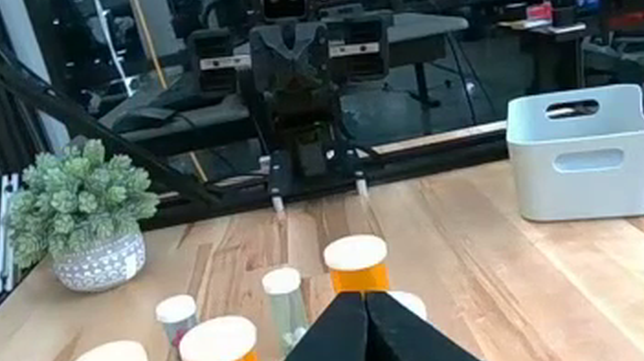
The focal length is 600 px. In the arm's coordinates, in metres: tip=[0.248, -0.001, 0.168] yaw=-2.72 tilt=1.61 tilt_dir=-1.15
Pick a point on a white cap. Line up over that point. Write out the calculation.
White cap: pixel (217, 341)
Spot straight below the gripper: below the image
Gap right in the image: about -0.091 m
Gap up in the image: about 0.212 m
Image right, in the arm's axes = (cos(yaw), sin(yaw)) = (cos(-2.72), sin(-2.72)) = (-0.912, -0.409)
Image up, in the arm's axes = (-sin(yaw), cos(yaw)) = (0.409, -0.912)
Move = gap right * image right + gap up * image up = -0.091 * (-0.912, -0.409) + 0.212 * (0.409, -0.912) = (0.170, -0.156) m
New position = tip + move = (0.248, -0.001) + (0.170, -0.156) = (0.418, -0.157) m
Distance to move = sqrt(0.170^2 + (-0.156)^2) = 0.231 m
Already lined up (within 0.02 m)? 0.231 >= 0.02, so no
